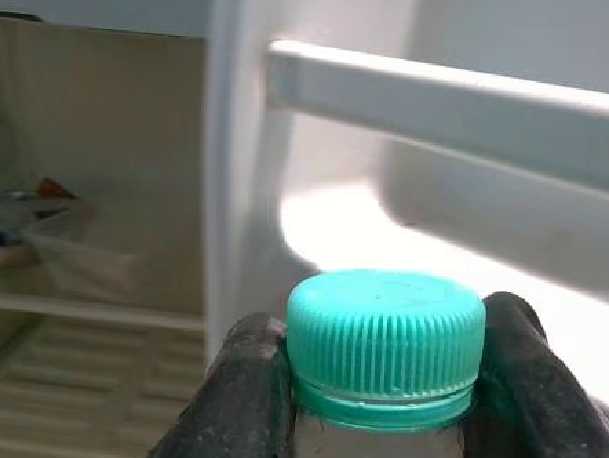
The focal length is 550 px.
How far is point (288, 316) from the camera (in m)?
0.082
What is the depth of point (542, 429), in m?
0.062
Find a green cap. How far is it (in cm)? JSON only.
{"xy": [383, 345], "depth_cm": 7.0}
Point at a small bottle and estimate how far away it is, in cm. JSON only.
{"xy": [347, 315], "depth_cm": 7.2}
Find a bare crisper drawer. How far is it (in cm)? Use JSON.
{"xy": [75, 409], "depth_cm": 57.9}
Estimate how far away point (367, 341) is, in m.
0.070
